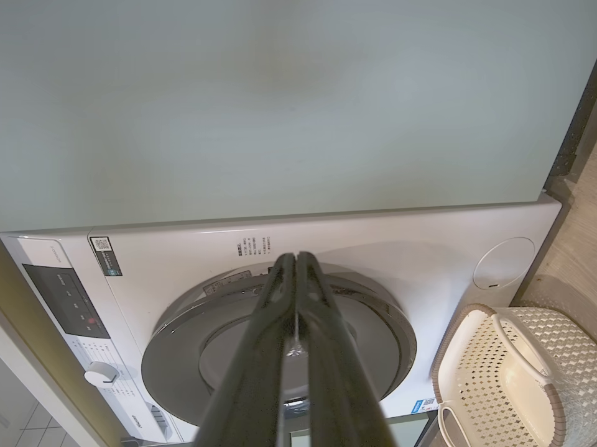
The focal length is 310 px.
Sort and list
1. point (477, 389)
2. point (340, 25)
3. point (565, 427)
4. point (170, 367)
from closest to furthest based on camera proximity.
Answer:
1. point (340, 25)
2. point (565, 427)
3. point (170, 367)
4. point (477, 389)

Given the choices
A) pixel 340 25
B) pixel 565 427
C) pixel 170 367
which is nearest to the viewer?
pixel 340 25

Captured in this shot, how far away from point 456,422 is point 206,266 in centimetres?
57.7

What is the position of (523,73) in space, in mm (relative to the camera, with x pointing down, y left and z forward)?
(-176, -264, 346)

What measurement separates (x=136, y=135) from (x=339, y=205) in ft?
0.823

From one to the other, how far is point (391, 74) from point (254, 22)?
152 millimetres

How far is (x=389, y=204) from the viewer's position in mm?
412

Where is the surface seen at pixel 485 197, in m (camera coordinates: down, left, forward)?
(-0.037, -0.266, 0.428)

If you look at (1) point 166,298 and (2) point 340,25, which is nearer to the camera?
(2) point 340,25

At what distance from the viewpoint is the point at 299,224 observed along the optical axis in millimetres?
406

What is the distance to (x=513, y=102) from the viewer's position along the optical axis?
1.188 ft

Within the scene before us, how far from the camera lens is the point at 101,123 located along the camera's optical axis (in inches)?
12.31

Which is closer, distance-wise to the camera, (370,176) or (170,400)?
(370,176)

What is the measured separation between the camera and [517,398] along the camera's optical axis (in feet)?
1.947

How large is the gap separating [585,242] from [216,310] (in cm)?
56.8

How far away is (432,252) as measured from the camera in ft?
1.536

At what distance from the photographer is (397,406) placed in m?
0.719

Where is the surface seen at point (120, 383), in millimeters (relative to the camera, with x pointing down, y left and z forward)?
(300, 333, 559)

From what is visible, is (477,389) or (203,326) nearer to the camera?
(203,326)

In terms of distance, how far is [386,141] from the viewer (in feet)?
1.200

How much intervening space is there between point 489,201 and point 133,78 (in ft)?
1.550

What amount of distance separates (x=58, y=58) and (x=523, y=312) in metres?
0.681

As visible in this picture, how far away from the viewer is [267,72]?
310mm
